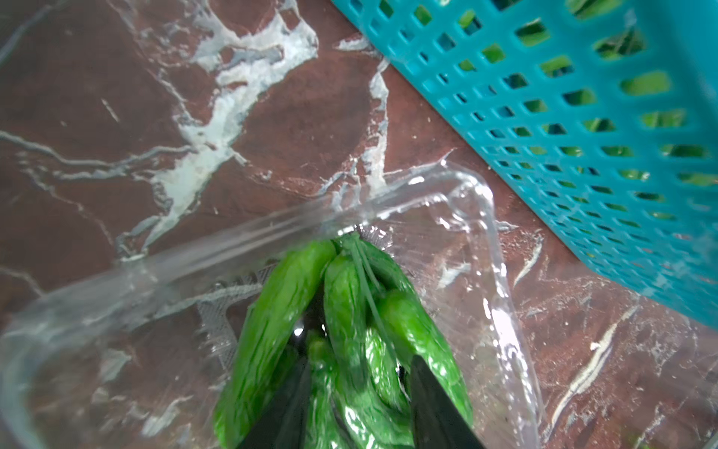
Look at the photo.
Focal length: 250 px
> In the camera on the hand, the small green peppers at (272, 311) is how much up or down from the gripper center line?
Up by 15mm.
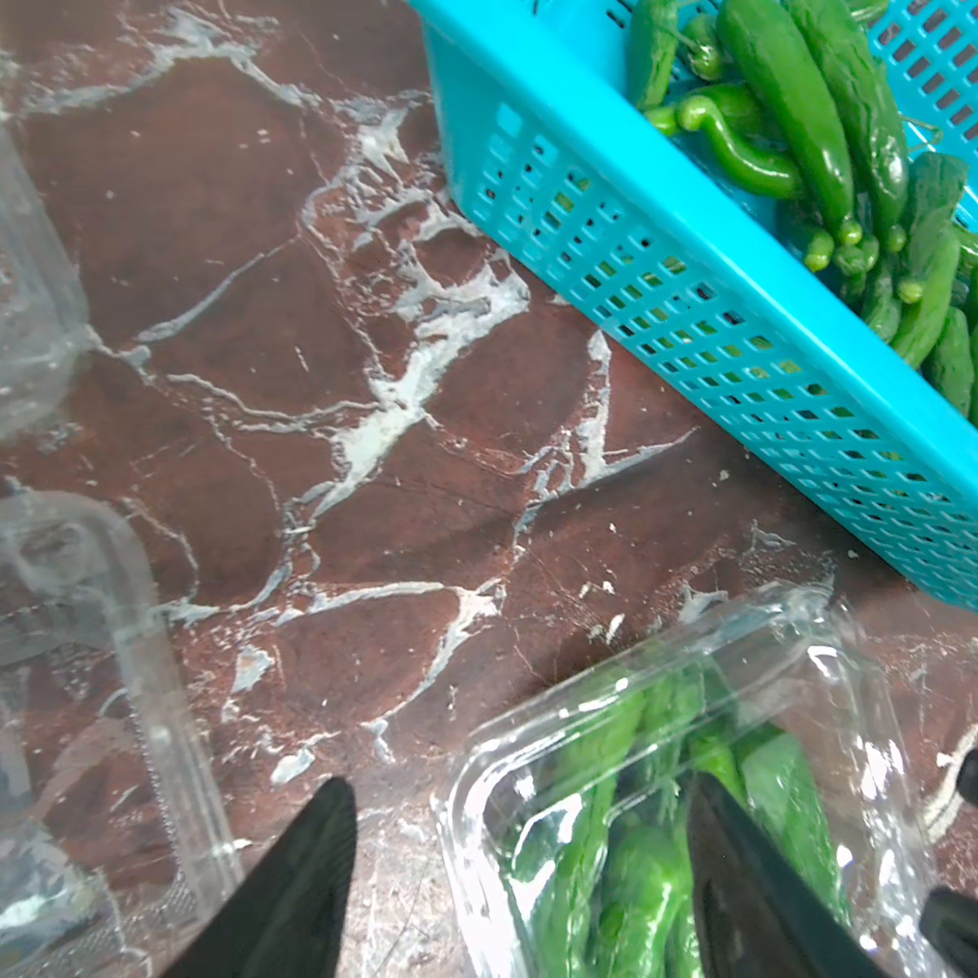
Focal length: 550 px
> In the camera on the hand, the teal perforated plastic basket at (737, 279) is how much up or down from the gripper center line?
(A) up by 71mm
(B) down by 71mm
(A)
